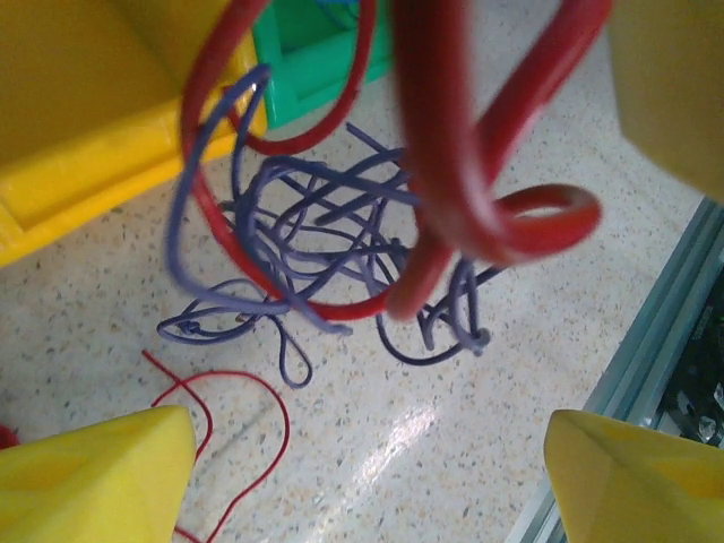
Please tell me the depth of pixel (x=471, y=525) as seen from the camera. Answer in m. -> 0.230 m
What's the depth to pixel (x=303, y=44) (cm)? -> 25.8 cm
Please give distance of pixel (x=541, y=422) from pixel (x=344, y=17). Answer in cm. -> 27.8 cm
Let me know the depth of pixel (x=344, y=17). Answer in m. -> 0.270 m
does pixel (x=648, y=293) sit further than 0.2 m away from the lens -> yes
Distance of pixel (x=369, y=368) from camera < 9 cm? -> no
